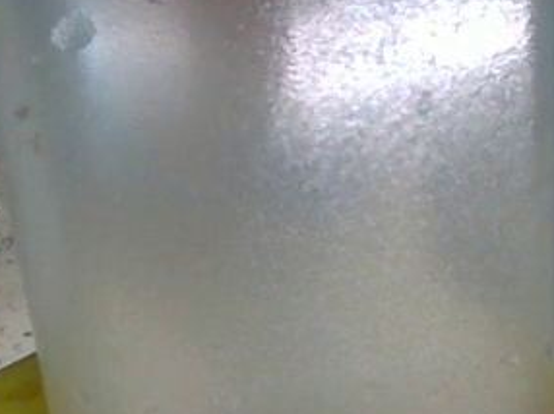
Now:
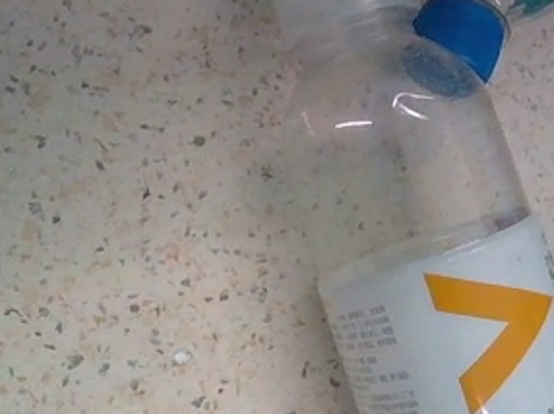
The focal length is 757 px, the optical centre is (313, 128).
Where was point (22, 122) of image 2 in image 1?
out of view
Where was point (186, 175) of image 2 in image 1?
hidden
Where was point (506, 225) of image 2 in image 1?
hidden
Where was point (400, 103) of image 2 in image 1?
hidden
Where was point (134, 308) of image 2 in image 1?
out of view
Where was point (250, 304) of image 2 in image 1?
out of view
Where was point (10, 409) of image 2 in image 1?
out of view
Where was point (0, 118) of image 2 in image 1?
out of view
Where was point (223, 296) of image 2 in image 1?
out of view
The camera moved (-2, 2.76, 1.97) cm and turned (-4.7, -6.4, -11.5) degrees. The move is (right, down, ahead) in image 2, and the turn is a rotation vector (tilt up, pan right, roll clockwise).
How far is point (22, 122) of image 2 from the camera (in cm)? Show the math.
Match in image 1: out of view, so can't triangulate
Depth ≈ 20.0 cm
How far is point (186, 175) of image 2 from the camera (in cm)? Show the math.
Match in image 1: hidden, so can't triangulate
Depth ≈ 22.2 cm
